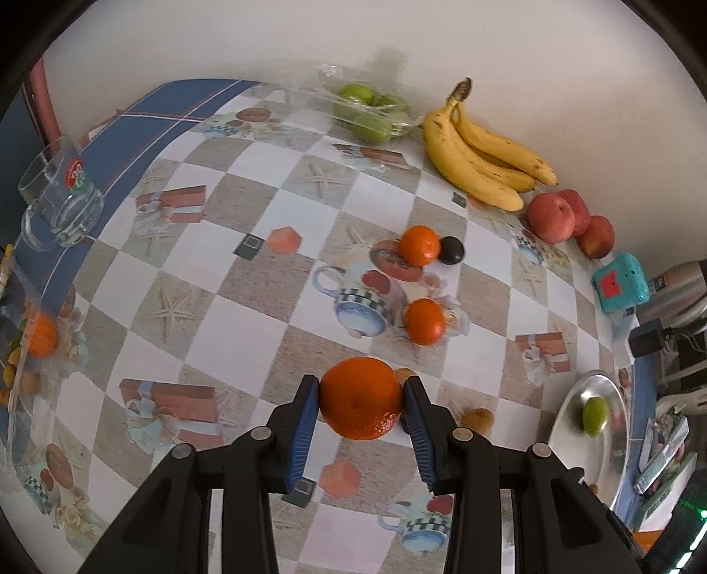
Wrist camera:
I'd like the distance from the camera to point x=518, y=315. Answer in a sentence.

In this image, the depth of point x=518, y=315 is roughly 259 mm.

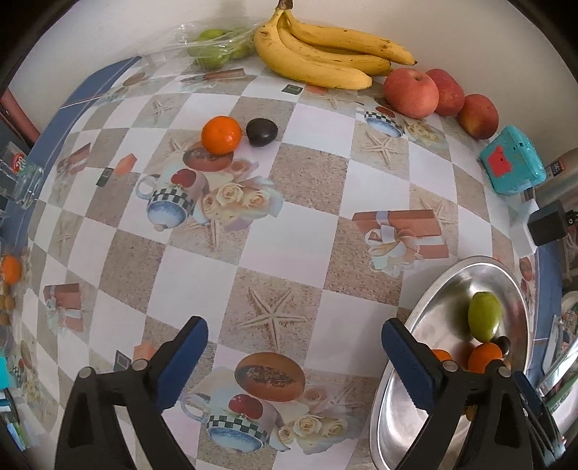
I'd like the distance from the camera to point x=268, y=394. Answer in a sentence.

In this image, the depth of point x=268, y=394 is roughly 145 mm.

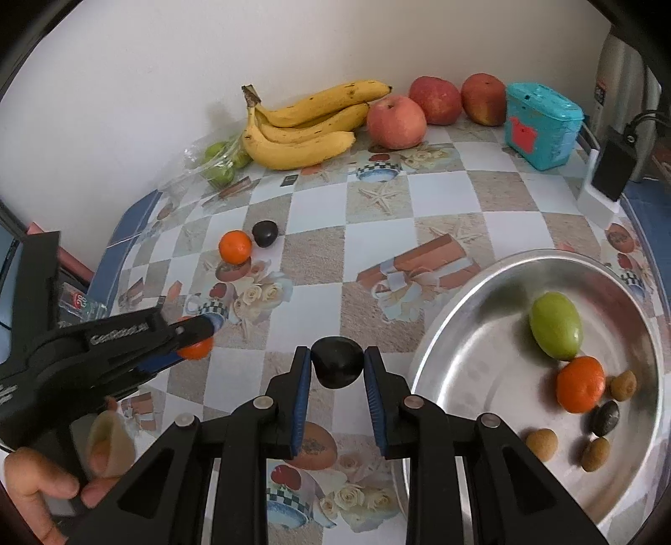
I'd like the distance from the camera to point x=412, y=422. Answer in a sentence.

In this image, the depth of point x=412, y=422 is roughly 70 mm.

